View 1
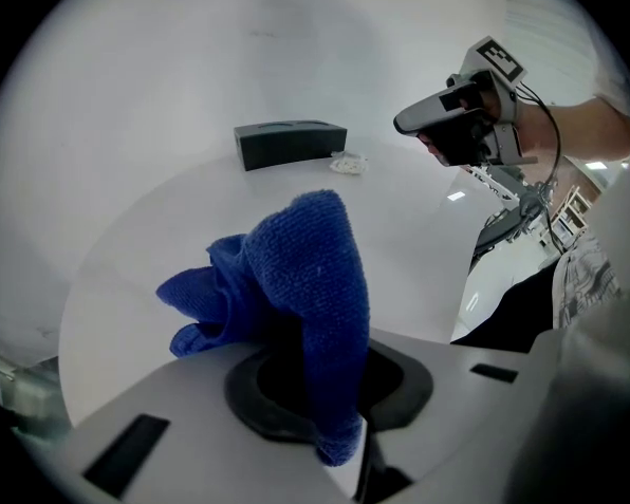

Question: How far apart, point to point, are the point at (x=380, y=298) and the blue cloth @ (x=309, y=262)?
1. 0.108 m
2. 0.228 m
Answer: 1. 0.108 m

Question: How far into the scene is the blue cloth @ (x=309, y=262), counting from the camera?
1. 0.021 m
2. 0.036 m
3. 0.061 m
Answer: 3. 0.061 m

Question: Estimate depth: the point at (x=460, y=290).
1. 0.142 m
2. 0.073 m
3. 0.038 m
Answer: 1. 0.142 m

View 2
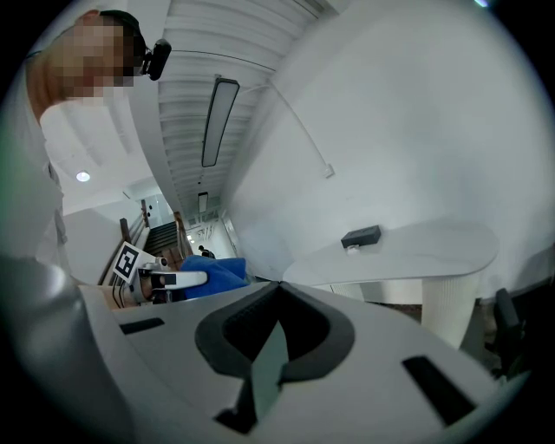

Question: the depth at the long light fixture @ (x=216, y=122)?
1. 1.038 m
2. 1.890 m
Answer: 1. 1.038 m

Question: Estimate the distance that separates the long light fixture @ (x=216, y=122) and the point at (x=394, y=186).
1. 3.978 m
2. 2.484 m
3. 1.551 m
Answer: 3. 1.551 m

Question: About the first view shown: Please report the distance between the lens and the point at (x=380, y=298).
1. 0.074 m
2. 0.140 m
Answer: 2. 0.140 m

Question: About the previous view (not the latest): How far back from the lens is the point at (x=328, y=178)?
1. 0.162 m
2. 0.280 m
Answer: 2. 0.280 m

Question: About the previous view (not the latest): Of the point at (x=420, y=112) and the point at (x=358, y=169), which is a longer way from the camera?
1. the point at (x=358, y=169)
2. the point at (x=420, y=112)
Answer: 1. the point at (x=358, y=169)

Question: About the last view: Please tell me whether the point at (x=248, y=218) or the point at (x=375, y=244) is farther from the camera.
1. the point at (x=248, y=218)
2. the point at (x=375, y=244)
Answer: 1. the point at (x=248, y=218)

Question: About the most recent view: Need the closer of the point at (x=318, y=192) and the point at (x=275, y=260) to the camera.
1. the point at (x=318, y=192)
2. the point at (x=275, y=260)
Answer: 1. the point at (x=318, y=192)

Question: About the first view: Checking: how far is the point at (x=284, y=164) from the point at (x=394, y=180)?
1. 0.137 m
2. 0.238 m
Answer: 2. 0.238 m

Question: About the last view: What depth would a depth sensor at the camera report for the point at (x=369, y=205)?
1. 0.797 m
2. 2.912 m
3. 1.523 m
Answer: 1. 0.797 m

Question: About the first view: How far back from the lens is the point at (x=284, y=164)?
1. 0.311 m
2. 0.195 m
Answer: 1. 0.311 m

